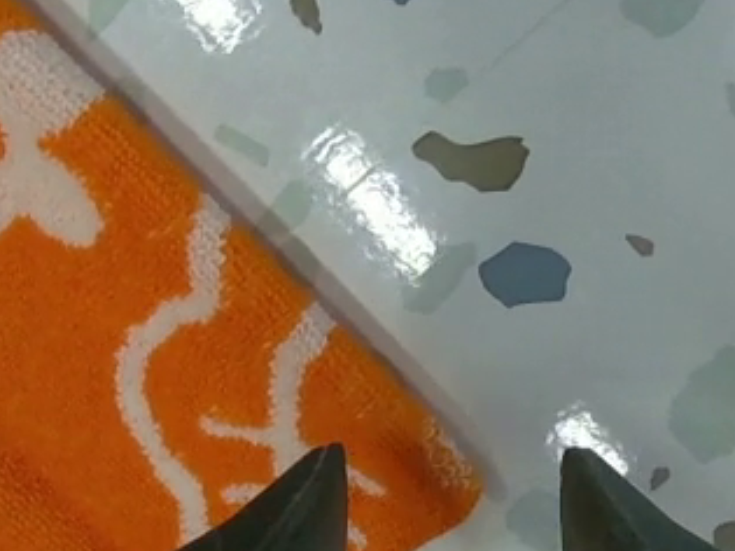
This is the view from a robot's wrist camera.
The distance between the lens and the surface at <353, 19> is 15.6 centimetres.
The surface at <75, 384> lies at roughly 18.4 centimetres from the camera.
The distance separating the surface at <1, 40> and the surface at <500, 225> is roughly 8.9 centimetres.
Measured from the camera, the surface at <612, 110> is 14.8 centimetres away.
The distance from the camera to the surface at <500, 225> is 15.9 centimetres.
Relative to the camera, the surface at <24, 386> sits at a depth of 18.8 centimetres.
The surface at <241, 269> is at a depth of 16.5 centimetres.
